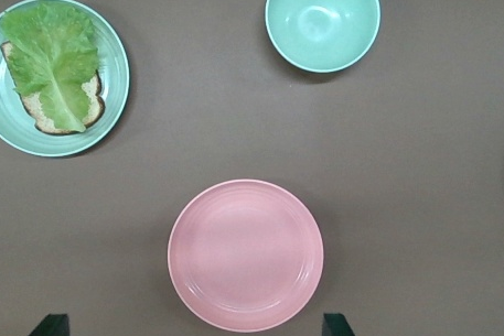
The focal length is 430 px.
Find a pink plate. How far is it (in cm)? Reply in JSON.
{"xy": [246, 246], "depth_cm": 56.3}
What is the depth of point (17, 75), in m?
0.538
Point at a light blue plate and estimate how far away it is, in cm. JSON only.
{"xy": [322, 9], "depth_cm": 53.8}
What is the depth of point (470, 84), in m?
0.551
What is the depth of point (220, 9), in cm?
55.1
